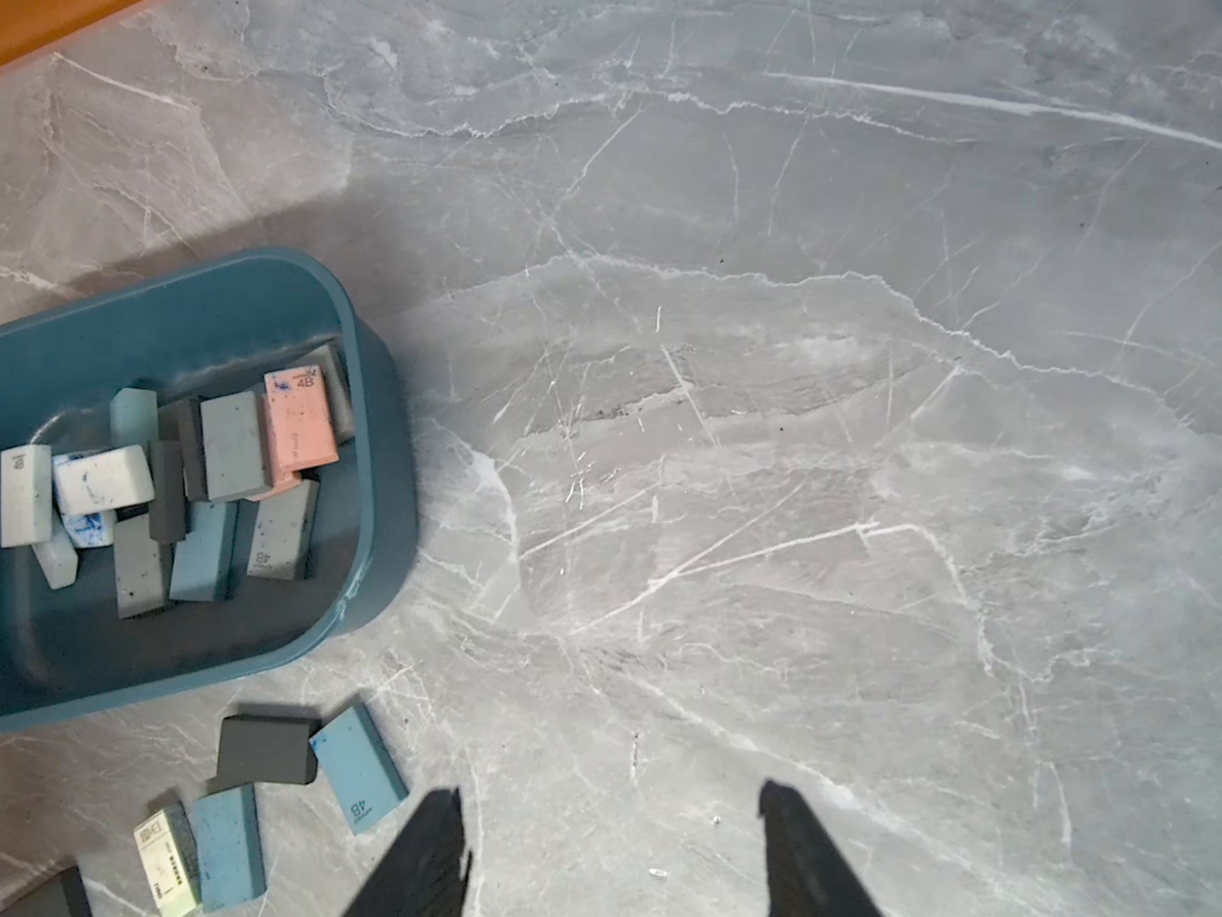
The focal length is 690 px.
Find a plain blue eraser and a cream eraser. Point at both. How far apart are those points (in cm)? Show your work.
Plain blue eraser: at (357, 763), depth ≈ 30.2 cm
Cream eraser: at (21, 462), depth ≈ 33.2 cm
Gap in the image plane ≈ 21.1 cm
Depth gap = 33.2 − 30.2 = 3.0 cm
Total distance = √(gap in the image plane² + depth gap²) = √(21.1² + 3.0²) = 21.3 cm
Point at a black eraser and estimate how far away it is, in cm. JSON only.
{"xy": [260, 745], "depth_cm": 31.2}
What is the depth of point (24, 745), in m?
0.344
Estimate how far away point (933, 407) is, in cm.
29.8
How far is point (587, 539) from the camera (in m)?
0.314
